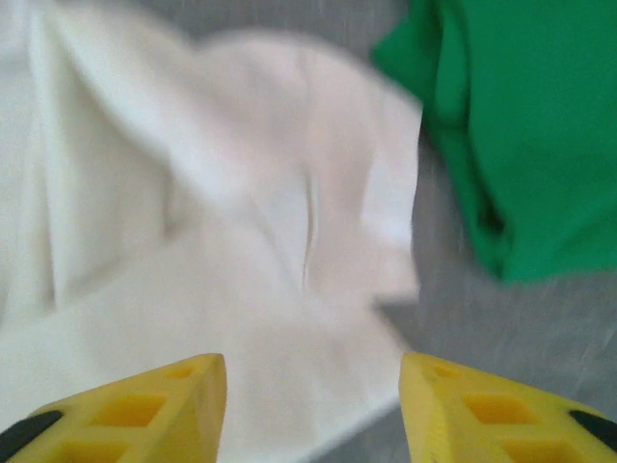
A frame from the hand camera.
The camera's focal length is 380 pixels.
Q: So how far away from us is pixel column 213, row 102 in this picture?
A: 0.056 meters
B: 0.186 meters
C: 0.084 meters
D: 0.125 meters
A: B
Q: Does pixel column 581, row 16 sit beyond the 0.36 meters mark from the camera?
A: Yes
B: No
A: B
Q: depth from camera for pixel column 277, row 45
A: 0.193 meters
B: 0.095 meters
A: A
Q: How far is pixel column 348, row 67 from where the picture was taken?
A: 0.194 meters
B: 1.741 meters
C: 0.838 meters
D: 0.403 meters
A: A
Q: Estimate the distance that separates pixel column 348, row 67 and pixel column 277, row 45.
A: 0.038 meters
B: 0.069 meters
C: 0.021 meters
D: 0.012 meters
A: A
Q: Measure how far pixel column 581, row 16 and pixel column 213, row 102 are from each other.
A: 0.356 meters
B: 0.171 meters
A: B
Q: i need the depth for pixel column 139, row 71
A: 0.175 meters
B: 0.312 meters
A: A
